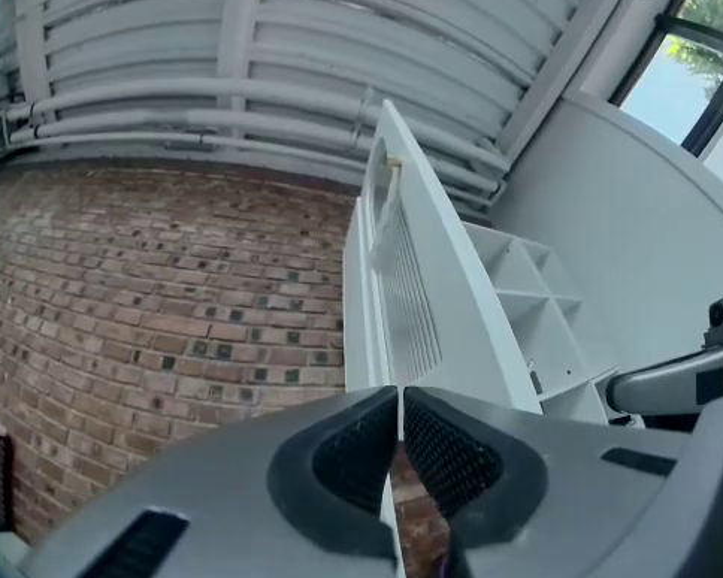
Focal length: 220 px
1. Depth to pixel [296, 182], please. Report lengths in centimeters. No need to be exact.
116 cm
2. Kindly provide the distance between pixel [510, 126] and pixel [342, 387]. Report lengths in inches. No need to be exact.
76 in
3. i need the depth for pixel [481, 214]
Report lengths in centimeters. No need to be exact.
160 cm
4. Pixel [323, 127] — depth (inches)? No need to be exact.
39 in
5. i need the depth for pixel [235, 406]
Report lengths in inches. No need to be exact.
21 in
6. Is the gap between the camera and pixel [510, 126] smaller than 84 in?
yes
